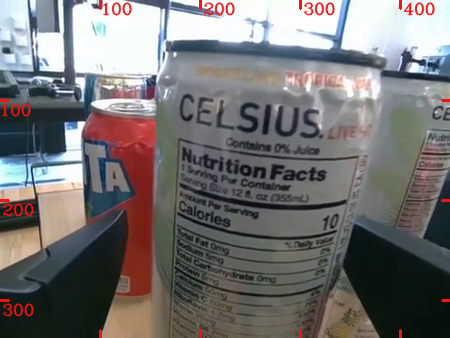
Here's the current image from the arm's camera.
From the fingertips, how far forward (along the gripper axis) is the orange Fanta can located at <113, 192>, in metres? ~0.059 m
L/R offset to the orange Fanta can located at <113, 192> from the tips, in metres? left by 0.064 m
